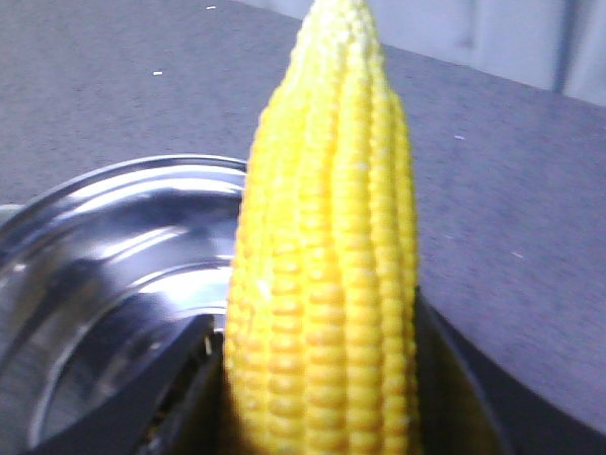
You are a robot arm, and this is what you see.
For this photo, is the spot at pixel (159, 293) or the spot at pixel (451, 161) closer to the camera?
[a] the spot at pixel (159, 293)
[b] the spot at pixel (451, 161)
[a] the spot at pixel (159, 293)
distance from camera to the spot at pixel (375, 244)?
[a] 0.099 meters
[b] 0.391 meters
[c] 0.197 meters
[a] 0.099 meters
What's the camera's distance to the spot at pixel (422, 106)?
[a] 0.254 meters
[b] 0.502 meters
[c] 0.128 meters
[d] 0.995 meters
[b] 0.502 meters
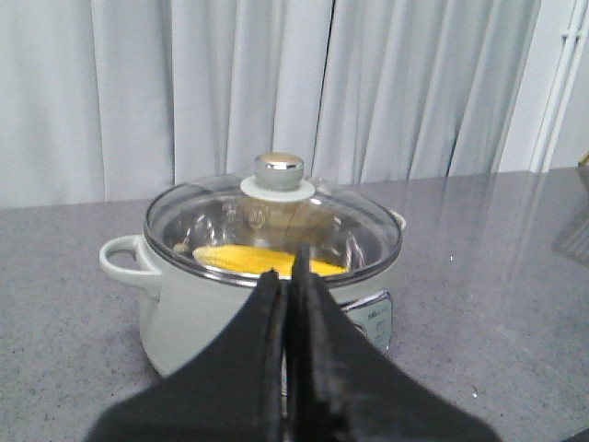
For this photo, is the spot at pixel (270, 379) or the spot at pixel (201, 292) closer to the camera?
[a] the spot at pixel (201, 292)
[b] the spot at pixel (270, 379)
[b] the spot at pixel (270, 379)
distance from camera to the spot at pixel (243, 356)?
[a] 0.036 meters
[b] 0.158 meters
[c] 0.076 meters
[c] 0.076 meters
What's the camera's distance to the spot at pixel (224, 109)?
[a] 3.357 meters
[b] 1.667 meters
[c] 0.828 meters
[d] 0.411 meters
[c] 0.828 meters
